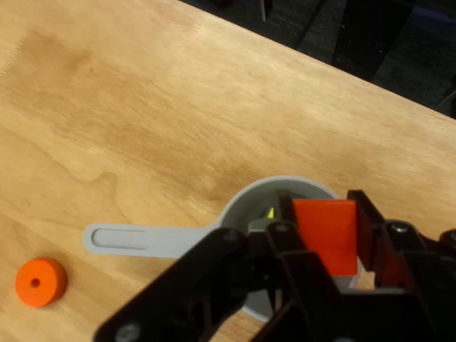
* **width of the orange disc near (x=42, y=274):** 3.8 cm.
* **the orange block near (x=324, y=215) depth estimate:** 15.1 cm.
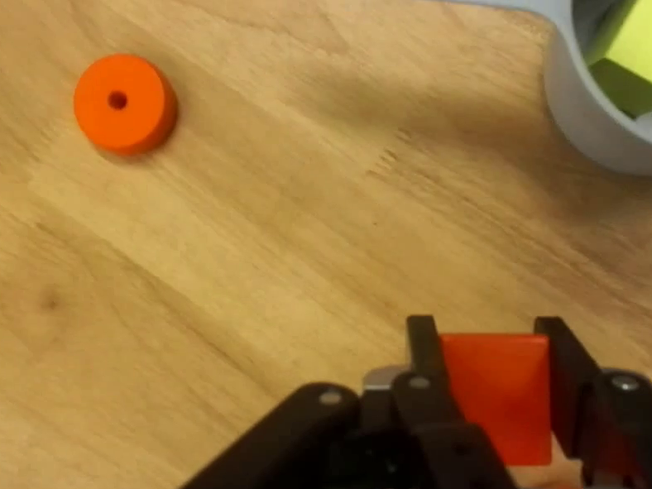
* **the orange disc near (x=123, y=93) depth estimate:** 22.5 cm.
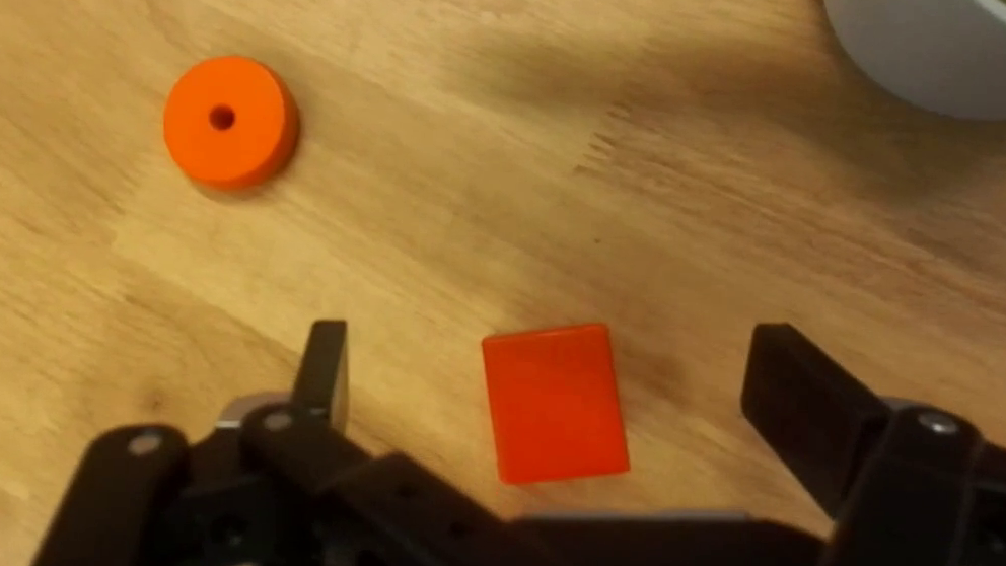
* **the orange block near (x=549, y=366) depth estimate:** 16.1 cm.
